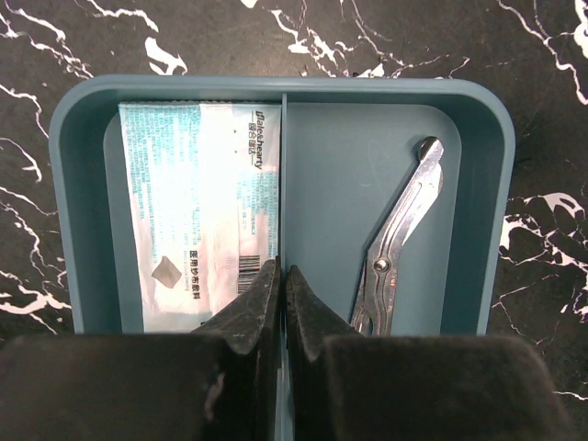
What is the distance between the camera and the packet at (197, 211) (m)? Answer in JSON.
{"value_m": 0.139}
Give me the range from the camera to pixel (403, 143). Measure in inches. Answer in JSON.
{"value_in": 5.7}
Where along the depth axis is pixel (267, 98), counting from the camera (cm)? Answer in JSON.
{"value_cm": 12.8}
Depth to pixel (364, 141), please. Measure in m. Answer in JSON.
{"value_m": 0.146}
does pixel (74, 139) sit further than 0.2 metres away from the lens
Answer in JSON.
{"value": false}
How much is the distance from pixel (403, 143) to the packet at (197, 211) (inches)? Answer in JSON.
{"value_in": 3.4}
